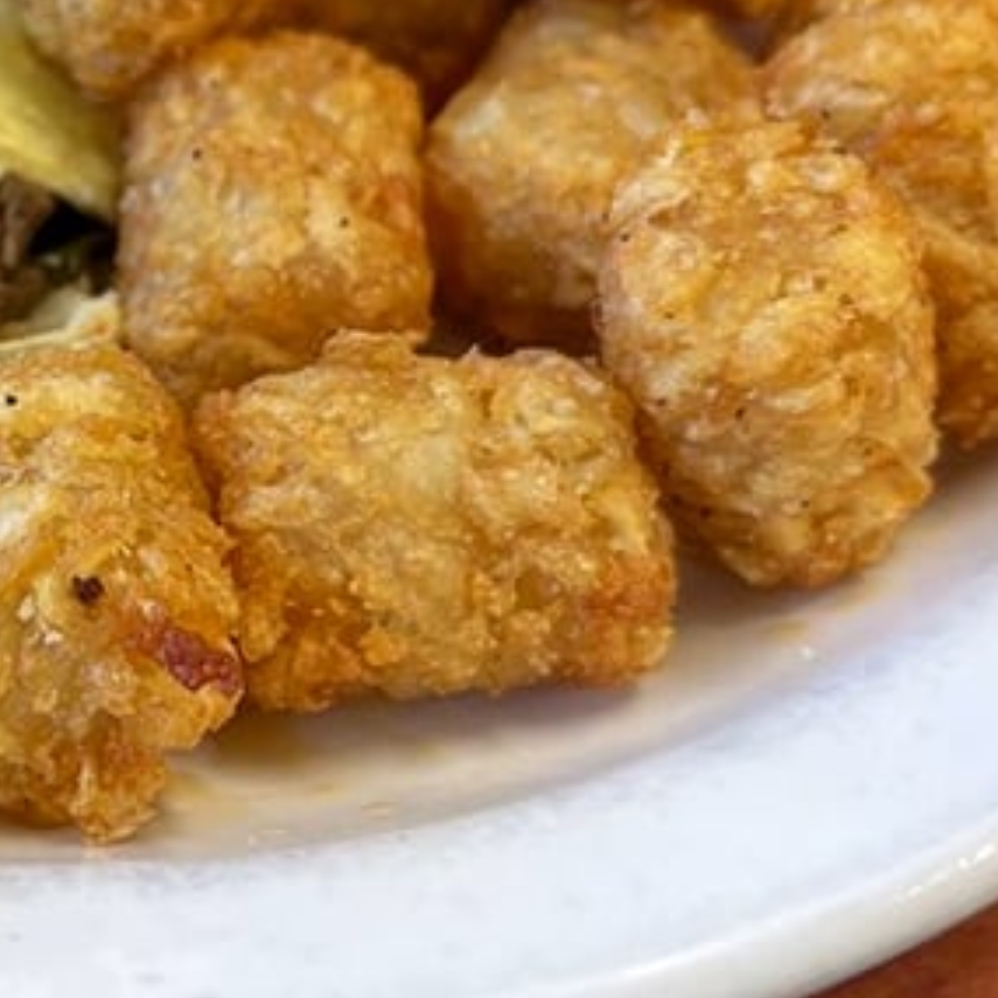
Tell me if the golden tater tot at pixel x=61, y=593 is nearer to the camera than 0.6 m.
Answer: yes
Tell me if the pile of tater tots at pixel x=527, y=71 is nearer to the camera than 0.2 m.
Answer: no
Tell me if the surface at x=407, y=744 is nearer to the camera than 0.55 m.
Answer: yes
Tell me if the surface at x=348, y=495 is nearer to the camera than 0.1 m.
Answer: no
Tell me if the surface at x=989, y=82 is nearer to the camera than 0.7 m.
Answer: yes
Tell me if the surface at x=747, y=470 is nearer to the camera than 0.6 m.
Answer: yes
